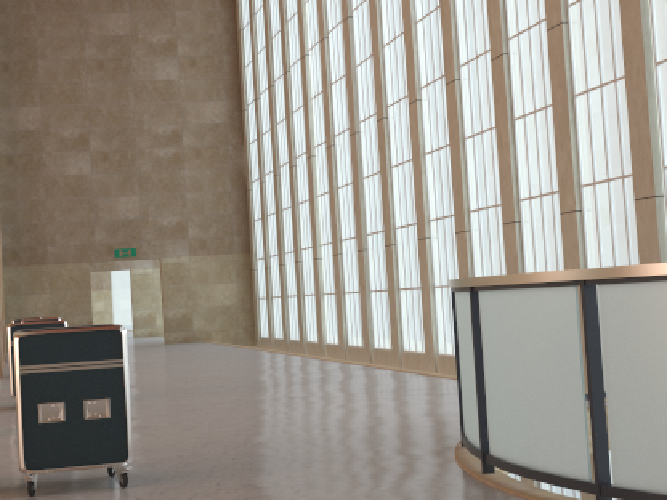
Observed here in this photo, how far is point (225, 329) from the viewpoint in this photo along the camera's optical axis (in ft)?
203

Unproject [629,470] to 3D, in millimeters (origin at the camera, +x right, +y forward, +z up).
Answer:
(2075, 10007, -1544)

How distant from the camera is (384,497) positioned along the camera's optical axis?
1179cm

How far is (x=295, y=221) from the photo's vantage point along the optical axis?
5185 centimetres

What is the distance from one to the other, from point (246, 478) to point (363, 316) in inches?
1141

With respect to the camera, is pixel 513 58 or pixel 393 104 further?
pixel 393 104

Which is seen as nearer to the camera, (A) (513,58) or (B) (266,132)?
(A) (513,58)

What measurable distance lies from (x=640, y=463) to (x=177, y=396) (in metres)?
17.1

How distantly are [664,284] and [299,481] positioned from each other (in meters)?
4.80

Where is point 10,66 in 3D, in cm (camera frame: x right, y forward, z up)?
(-1377, 6027, 783)

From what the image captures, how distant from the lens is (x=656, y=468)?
973 cm

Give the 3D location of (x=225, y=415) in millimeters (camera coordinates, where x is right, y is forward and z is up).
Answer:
(-1606, 21156, -2458)

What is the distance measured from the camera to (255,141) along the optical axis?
60.2 meters

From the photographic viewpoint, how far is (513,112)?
96.0 feet

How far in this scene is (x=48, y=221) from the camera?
198 feet

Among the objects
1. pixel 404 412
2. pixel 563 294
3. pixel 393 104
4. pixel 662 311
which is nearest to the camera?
pixel 662 311

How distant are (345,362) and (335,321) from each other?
12154 millimetres

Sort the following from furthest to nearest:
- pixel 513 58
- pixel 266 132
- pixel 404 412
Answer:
pixel 266 132 → pixel 513 58 → pixel 404 412

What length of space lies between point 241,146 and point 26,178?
9.35 metres

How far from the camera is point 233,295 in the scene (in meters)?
61.9

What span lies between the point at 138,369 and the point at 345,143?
1033 centimetres

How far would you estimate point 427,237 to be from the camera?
3561cm

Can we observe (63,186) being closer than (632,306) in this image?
No
